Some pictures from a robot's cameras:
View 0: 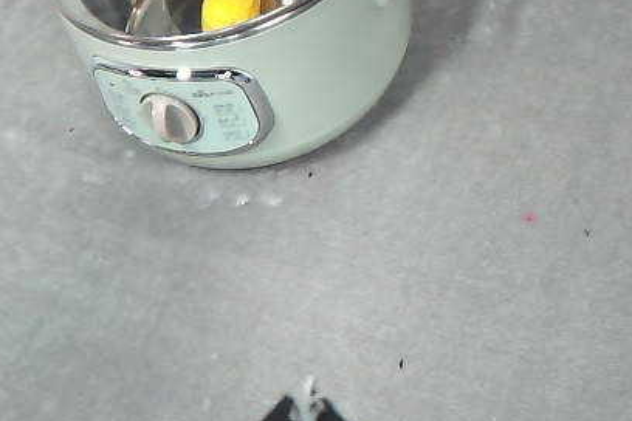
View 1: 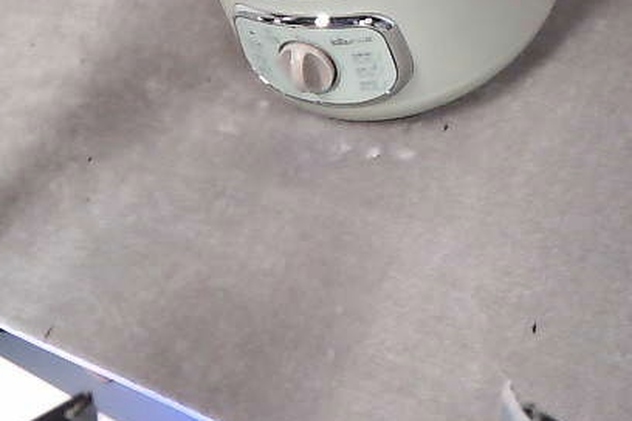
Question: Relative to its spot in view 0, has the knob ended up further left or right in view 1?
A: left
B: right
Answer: B

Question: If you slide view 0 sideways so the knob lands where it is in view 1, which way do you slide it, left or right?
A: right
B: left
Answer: A

